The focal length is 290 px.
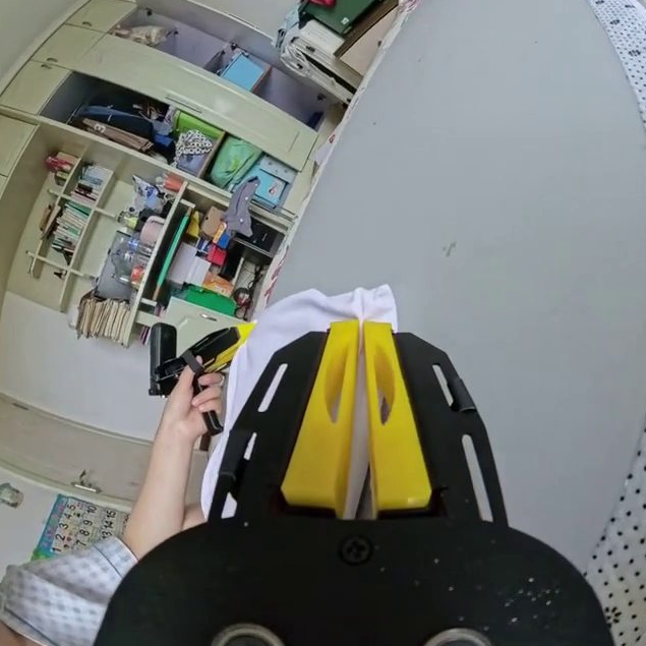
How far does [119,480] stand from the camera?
5.464 ft

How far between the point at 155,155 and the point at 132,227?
0.593 metres

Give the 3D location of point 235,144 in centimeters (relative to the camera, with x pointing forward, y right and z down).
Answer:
(199.1, -71.5, -139.1)

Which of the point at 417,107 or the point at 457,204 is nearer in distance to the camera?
the point at 457,204

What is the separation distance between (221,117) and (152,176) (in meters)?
0.696

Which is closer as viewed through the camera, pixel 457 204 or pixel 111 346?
pixel 457 204

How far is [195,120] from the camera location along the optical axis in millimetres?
1803

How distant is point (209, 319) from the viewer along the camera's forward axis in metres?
2.082

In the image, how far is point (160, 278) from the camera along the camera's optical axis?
1899 mm

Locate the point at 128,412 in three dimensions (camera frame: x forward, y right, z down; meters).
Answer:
(2.346, -1.874, 0.823)

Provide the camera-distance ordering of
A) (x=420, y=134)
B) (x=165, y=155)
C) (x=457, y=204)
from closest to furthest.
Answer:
1. (x=457, y=204)
2. (x=420, y=134)
3. (x=165, y=155)

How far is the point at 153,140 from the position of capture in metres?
1.702

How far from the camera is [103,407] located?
87.30 inches

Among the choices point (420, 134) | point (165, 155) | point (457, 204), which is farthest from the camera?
point (165, 155)

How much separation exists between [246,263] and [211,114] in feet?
4.379

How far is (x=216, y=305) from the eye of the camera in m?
2.232

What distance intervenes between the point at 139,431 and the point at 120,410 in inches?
11.12

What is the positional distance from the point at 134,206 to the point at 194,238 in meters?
0.635

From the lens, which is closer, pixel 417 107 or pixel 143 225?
pixel 417 107

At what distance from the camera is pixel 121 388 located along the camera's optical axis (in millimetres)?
2303

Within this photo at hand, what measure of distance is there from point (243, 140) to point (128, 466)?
274.8 centimetres

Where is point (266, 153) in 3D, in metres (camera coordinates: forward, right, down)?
(2.106, -0.487, -1.370)

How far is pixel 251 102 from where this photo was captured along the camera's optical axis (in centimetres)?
194.1
